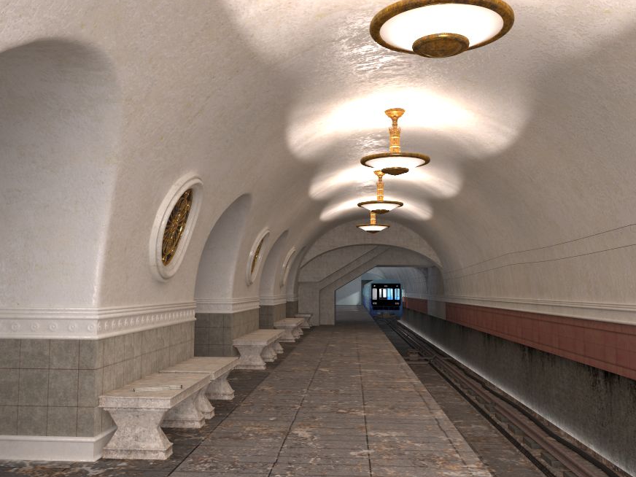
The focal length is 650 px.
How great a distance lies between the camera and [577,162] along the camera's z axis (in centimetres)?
824

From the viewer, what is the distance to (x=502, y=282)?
15.0 m

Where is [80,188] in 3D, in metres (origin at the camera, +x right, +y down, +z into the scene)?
(-1.91, -0.40, 5.17)

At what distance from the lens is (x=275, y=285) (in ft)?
57.5

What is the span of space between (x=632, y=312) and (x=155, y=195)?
5.97 meters

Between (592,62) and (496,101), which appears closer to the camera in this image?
(592,62)

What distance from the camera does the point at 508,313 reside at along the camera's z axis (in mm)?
14563

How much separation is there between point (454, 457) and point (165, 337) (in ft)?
11.3

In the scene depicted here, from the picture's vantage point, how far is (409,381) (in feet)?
32.4

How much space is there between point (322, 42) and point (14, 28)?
3686 millimetres

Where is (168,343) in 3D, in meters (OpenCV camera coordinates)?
(-1.70, 1.20, 7.34)

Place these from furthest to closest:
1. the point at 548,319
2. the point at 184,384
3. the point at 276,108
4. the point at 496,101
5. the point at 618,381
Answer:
the point at 548,319 > the point at 618,381 > the point at 496,101 > the point at 276,108 > the point at 184,384

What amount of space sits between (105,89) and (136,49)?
0.37 m

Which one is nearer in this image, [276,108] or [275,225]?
[276,108]

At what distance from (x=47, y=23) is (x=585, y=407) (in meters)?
9.50

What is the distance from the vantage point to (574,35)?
5892 millimetres

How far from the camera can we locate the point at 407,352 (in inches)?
958

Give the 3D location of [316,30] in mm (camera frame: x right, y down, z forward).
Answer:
(-18, -1951, 6061)

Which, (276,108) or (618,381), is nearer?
(276,108)

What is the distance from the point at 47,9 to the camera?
131 inches

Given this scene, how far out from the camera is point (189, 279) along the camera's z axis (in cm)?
824

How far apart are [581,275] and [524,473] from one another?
9.94 ft

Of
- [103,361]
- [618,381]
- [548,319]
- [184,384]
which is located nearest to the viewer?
[103,361]
